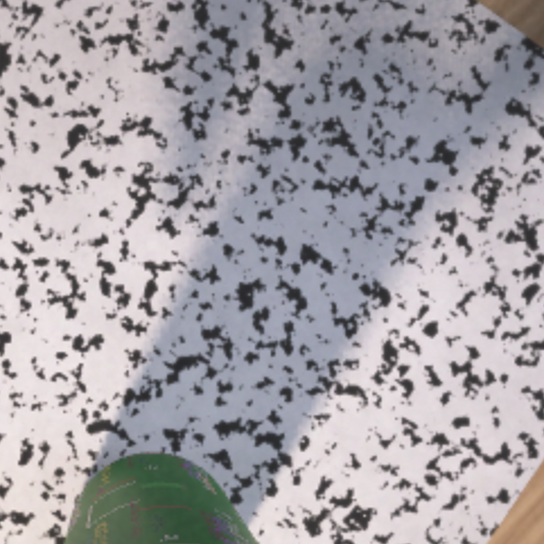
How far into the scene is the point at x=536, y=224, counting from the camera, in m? 0.296 m
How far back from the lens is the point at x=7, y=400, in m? 0.238 m
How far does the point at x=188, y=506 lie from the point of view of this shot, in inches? 6.7 in
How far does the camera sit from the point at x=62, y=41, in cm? 25.7 cm
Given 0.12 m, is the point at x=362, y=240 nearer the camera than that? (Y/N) N
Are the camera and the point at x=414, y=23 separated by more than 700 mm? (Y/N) N
